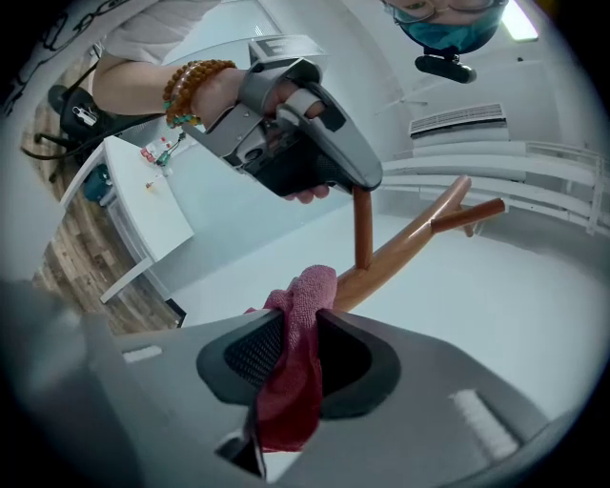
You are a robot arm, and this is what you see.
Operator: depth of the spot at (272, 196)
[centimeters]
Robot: 128.0 cm.
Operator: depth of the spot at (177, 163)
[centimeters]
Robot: 92.3 cm.
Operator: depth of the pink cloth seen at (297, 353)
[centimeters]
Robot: 8.7 cm.
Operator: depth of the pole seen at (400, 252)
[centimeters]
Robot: 13.3 cm.
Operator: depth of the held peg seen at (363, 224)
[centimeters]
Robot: 12.6 cm.
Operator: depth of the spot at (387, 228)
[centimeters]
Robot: 129.8 cm.
